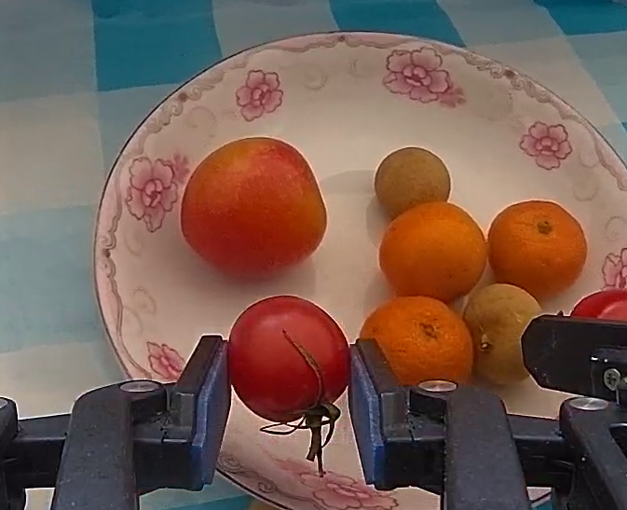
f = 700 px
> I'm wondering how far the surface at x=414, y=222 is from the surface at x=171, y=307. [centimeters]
7.8 centimeters
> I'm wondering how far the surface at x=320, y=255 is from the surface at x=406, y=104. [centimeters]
7.4 centimeters
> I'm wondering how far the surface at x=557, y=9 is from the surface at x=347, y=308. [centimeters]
21.0 centimeters
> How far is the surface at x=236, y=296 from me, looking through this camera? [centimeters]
22.0 centimeters
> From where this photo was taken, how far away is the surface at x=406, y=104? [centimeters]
26.5 centimeters
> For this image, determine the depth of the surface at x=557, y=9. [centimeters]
32.7 centimeters
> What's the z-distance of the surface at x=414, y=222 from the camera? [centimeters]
21.1 centimeters
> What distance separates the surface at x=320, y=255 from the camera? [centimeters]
23.3 centimeters
